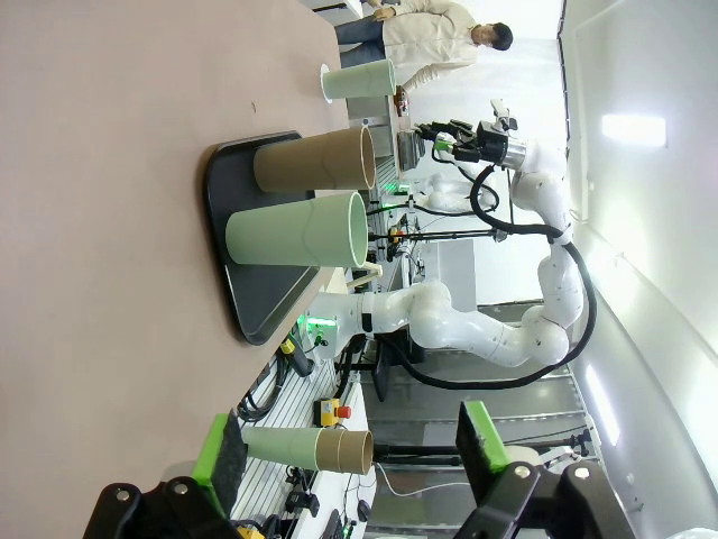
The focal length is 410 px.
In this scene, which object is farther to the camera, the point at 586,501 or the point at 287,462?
the point at 287,462

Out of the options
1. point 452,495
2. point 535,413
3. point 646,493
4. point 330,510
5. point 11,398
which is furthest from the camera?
point 535,413

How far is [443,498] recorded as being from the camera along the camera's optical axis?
278.9cm

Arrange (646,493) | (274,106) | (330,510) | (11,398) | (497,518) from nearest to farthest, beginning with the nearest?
(497,518) < (11,398) < (274,106) < (330,510) < (646,493)

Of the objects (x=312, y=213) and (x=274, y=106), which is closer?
(x=312, y=213)

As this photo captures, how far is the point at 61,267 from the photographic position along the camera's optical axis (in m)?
0.242

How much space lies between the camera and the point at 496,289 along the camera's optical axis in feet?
12.005

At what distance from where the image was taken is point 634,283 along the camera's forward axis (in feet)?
8.269

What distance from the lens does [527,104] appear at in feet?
9.532

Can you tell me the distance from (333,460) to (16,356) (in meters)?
0.596

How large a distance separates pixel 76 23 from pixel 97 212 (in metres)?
0.163

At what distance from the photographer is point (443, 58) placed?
2.047 metres

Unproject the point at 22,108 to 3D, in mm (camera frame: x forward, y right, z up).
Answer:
(193, -224, 115)

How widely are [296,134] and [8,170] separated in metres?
0.513

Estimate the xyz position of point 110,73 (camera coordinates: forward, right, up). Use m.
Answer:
(0.279, -0.211, 0.177)

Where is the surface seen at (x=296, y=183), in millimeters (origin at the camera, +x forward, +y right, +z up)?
(513, -73, 121)

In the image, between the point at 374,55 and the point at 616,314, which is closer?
the point at 374,55

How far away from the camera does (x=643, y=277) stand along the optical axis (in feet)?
7.759

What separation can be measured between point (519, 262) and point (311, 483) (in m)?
3.109

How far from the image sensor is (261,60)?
578 millimetres

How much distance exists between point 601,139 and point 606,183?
1.213 ft

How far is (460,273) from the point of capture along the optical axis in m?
2.768

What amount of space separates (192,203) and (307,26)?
614mm
